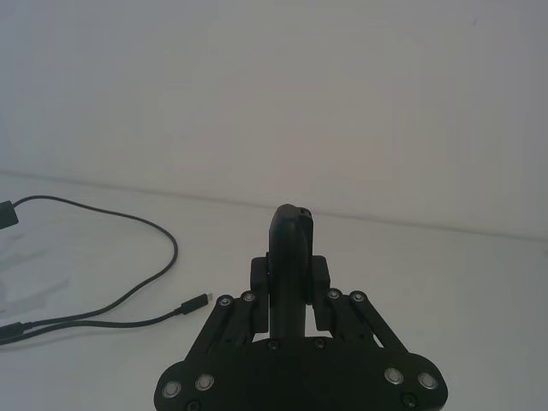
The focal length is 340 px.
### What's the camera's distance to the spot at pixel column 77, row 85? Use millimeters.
609 mm from the camera.

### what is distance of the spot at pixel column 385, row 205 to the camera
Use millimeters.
Close to 584 mm.

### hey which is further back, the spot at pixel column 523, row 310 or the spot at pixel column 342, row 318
The spot at pixel column 523, row 310 lies farther out.

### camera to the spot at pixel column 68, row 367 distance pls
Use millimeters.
I'd estimate 303 mm.

